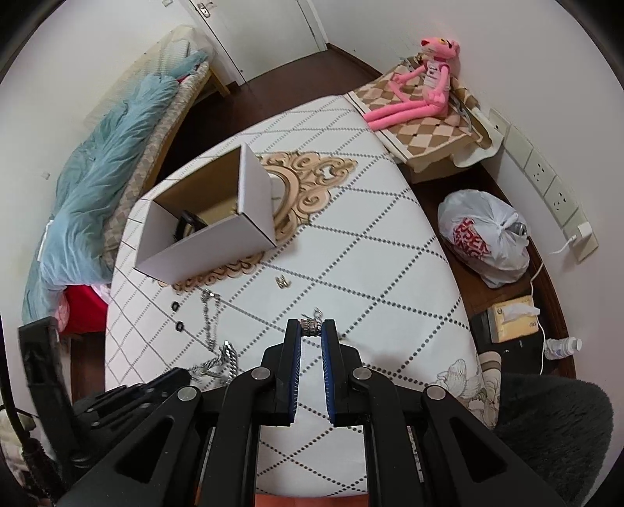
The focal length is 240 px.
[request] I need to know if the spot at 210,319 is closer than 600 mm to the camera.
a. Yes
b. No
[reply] a
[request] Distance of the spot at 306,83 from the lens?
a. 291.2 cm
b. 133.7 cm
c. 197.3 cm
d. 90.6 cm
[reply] b
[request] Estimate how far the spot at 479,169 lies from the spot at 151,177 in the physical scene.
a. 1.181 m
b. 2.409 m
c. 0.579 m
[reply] a
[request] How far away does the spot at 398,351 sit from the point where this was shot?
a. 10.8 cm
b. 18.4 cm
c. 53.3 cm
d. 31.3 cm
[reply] b
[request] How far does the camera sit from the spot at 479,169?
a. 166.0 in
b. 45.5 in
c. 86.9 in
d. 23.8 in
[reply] d
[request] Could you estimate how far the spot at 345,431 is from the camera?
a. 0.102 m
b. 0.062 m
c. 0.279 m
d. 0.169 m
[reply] d
